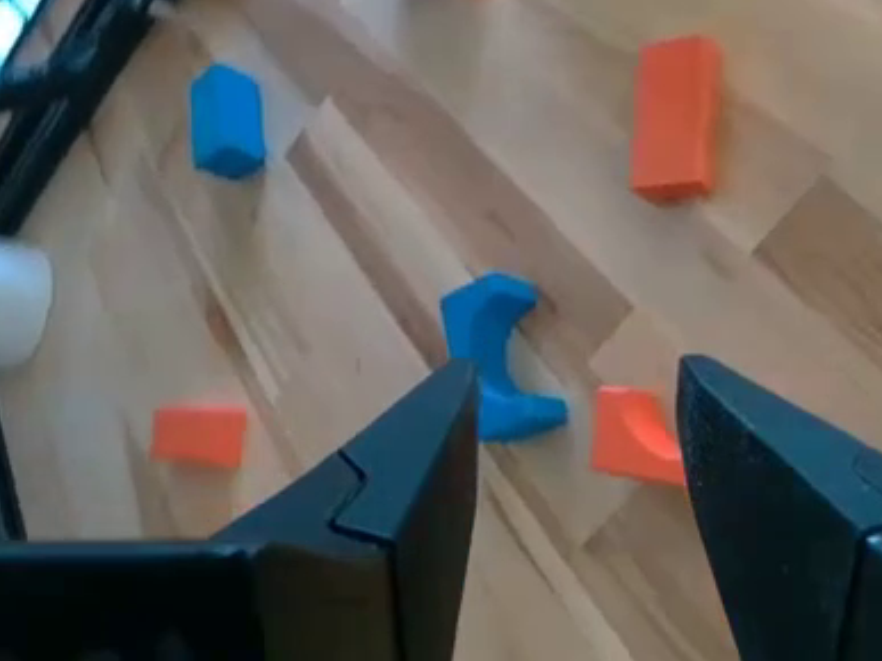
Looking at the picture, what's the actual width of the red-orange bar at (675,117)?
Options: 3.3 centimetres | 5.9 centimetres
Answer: 3.3 centimetres
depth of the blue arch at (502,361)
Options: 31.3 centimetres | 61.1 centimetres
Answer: 31.3 centimetres
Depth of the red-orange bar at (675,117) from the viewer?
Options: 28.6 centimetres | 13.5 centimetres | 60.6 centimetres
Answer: 28.6 centimetres
